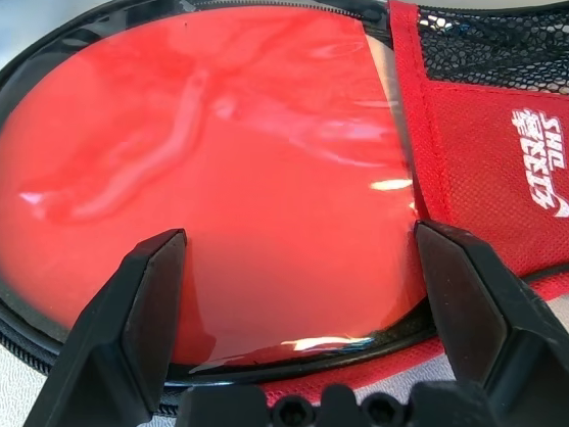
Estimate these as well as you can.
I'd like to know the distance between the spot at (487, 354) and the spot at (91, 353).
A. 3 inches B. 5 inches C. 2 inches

A.

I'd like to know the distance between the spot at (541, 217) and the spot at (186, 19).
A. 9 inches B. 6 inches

B.

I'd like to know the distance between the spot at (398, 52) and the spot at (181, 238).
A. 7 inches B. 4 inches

B.

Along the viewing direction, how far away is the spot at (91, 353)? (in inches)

3 inches

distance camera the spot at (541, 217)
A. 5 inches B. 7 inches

A.

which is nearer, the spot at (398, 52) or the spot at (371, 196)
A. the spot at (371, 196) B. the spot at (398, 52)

A.

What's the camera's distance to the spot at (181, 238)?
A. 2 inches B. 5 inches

B.

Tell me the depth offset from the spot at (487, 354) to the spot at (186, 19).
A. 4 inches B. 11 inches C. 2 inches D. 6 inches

A.

